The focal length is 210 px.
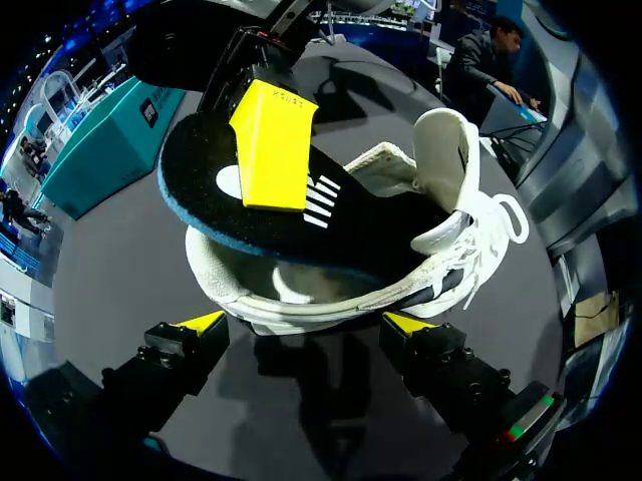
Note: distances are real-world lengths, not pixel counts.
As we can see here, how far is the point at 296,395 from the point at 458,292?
16.5cm

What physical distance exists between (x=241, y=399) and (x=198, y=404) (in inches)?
2.08

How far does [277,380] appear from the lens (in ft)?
0.515

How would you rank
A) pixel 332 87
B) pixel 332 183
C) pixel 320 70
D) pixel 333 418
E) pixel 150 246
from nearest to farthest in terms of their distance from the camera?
pixel 332 183
pixel 333 418
pixel 150 246
pixel 332 87
pixel 320 70

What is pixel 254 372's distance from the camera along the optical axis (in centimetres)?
16.0

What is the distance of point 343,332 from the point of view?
175 millimetres

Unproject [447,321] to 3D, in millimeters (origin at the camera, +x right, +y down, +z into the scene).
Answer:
(133, 81, 171)

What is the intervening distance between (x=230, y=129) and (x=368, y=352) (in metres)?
0.189

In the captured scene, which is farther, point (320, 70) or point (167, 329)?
point (320, 70)

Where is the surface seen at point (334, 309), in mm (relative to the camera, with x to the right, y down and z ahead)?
(10, 34, 99)

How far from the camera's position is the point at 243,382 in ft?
0.509

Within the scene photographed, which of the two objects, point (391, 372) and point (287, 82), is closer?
point (287, 82)

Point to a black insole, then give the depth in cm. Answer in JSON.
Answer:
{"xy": [201, 191], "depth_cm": 5.0}

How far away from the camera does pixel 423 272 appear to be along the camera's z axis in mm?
87

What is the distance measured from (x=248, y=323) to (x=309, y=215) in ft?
0.485

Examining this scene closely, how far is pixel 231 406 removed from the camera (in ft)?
0.470

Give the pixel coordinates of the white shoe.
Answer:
[331, 301]

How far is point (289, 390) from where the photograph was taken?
15.3 centimetres

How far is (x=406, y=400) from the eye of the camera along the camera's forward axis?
14.2 centimetres
